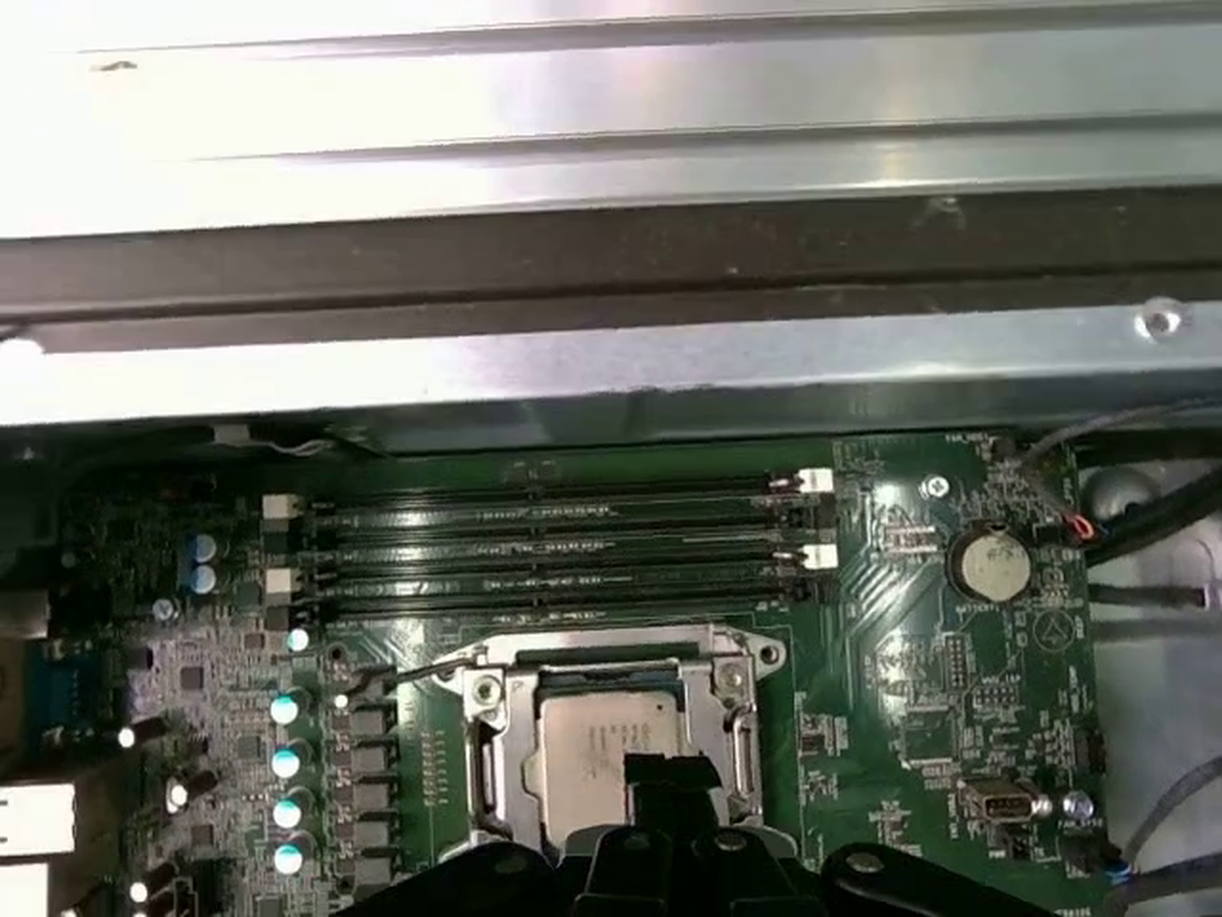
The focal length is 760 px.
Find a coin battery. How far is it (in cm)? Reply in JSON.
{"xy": [991, 562], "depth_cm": 21.6}
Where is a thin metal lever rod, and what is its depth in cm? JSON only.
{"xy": [392, 673], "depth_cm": 21.8}
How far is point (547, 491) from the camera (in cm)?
22.2
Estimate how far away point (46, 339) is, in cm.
7.5
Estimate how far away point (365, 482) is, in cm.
22.2
